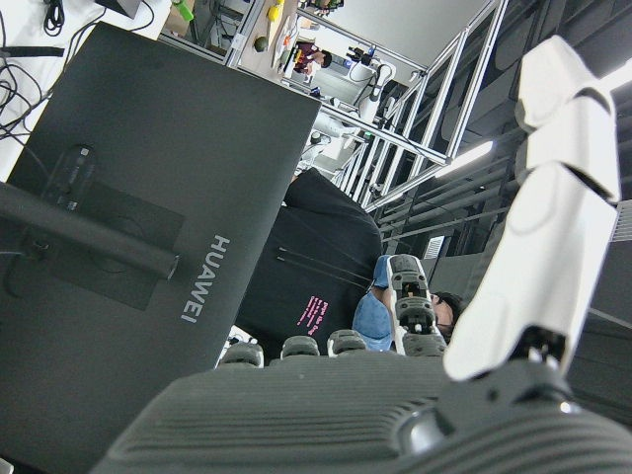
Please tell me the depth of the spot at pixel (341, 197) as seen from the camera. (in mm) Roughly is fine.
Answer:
1372 mm
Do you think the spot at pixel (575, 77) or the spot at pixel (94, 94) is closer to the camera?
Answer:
the spot at pixel (575, 77)
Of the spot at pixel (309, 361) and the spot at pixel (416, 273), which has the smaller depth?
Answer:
the spot at pixel (309, 361)
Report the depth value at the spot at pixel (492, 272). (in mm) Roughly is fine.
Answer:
84 mm
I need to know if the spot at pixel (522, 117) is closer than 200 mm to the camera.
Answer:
yes
